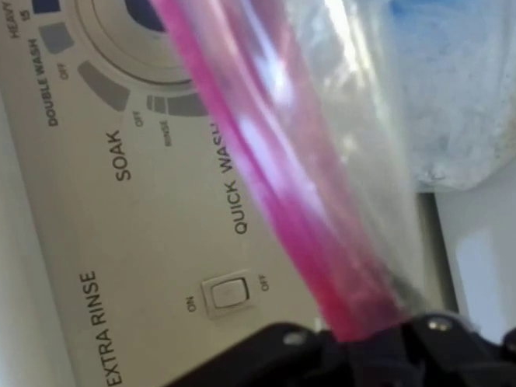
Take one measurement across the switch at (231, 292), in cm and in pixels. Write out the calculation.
True span ≈ 1.6 cm
Edge pixels: (211, 298), (247, 288)
Span in the image = sqrt((247 - 211)^2 + (298 - 288)^2) = 37 px
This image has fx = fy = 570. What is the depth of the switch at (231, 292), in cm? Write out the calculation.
Depth = focal length * true span / span in the image = 570 * 1.6 / 37 = 24.6 cm
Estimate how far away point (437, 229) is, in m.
0.288
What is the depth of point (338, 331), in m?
0.127
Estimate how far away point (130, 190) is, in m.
0.225
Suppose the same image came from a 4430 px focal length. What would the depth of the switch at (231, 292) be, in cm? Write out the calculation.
Depth = focal length * true span / span in the image = 4430 * 1.6 / 37 = 191.6 cm
